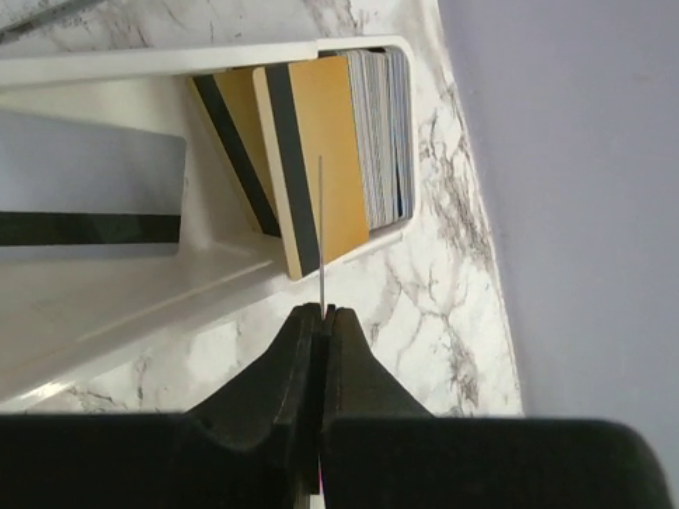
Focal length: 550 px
the spot at pixel column 455, row 14 z-depth:
38.4 cm.
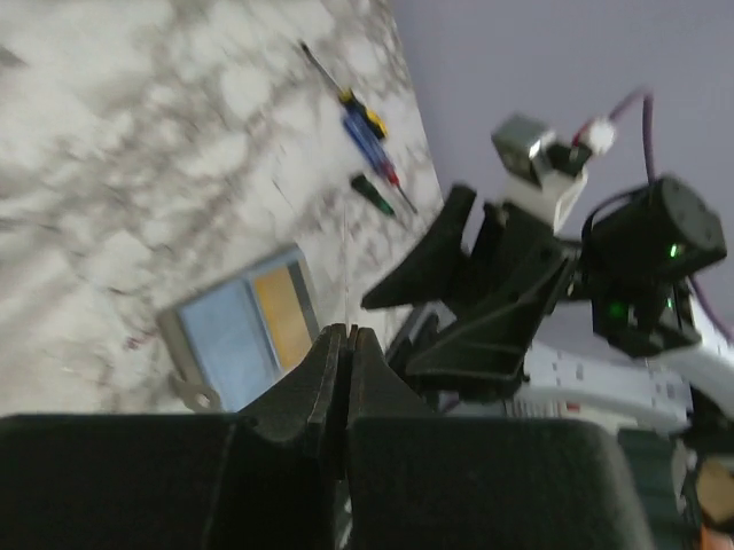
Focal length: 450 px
the spot at pixel column 369, row 314 z-depth:
54.8 cm.
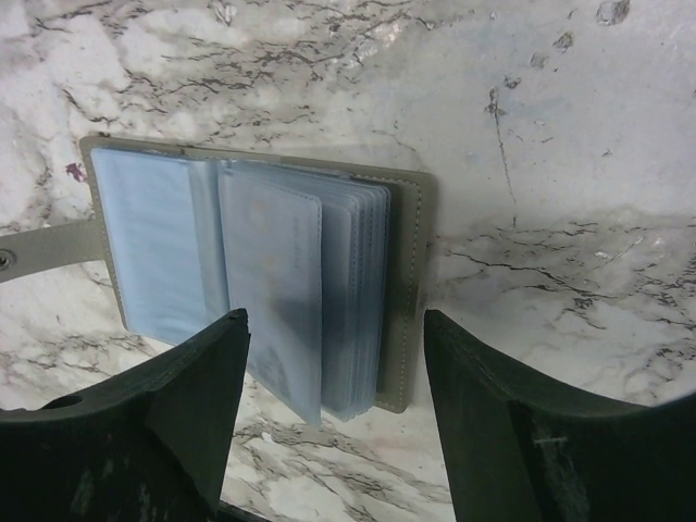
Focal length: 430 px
the spot at pixel column 23, row 71 z-depth:
19.2 cm.
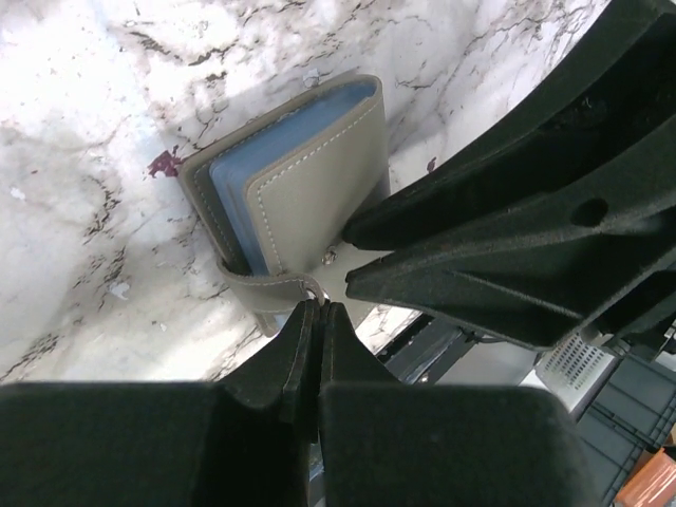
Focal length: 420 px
the spot at pixel column 577, row 149 z-depth:
14.1 cm.
